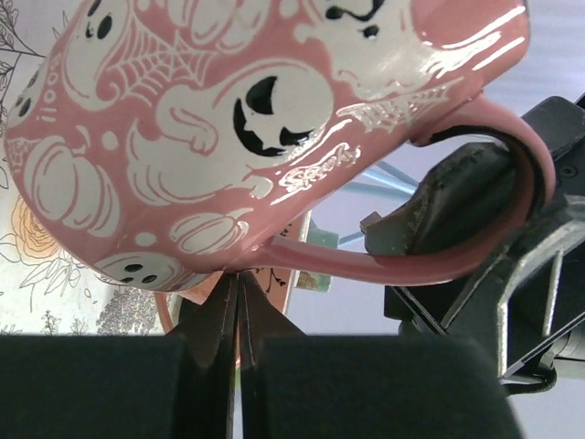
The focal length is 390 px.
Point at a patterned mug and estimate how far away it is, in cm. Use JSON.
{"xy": [207, 109], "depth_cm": 8.4}
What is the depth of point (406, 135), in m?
0.093
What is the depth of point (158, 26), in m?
0.080
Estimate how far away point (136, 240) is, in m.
0.102
